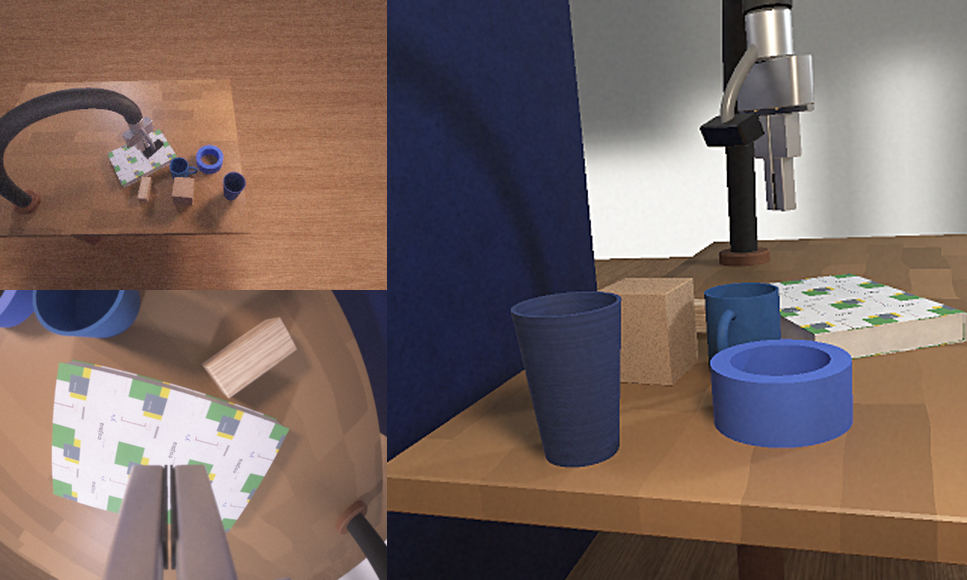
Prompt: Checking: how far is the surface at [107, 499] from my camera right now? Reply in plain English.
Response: I'd estimate 22.0 cm.

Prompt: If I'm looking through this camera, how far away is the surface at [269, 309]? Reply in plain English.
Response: About 18.3 cm.

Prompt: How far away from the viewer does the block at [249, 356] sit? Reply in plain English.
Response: Roughly 17.1 cm.

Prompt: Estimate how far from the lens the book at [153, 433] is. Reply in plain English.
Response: About 19.3 cm.

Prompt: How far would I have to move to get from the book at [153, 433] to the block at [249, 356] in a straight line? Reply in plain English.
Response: Close to 11.4 cm.

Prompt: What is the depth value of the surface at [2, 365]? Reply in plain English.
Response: About 16.2 cm.

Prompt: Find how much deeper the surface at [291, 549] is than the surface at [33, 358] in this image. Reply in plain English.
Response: Roughly 20.5 cm.

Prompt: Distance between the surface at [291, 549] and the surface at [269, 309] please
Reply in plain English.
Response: Looks like 44.7 cm.

